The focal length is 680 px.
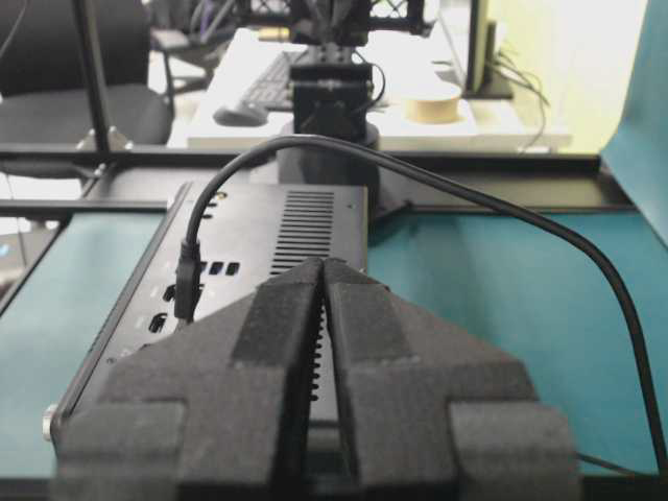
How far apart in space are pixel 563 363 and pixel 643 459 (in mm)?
110

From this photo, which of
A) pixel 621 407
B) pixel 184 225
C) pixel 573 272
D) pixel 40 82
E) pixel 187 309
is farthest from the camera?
pixel 40 82

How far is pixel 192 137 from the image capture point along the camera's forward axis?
114.6 cm

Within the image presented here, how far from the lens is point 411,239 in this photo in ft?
2.481

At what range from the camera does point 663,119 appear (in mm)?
785

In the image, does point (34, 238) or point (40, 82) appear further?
point (40, 82)

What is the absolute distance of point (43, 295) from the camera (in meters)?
0.641

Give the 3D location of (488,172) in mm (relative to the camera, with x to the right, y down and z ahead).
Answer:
(217, -121, 926)

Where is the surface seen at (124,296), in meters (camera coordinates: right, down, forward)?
(-0.095, 0.016, 0.315)

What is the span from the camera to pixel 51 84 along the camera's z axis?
2.028m

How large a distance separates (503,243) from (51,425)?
587 mm

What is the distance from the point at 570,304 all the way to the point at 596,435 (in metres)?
0.176

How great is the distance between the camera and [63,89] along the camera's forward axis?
80.65 inches

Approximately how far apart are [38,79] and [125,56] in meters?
0.273

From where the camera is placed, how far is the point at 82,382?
0.264 m

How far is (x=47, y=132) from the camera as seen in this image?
5.821 feet

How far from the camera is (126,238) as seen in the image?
0.738 meters

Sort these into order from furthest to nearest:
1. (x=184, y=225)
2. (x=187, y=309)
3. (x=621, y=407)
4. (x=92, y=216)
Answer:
1. (x=92, y=216)
2. (x=621, y=407)
3. (x=184, y=225)
4. (x=187, y=309)

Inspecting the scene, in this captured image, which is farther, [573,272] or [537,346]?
[573,272]

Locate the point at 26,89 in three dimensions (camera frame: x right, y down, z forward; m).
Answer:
(-0.901, -0.512, 2.014)

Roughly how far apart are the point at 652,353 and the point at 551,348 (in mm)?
86

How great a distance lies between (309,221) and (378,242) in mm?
368
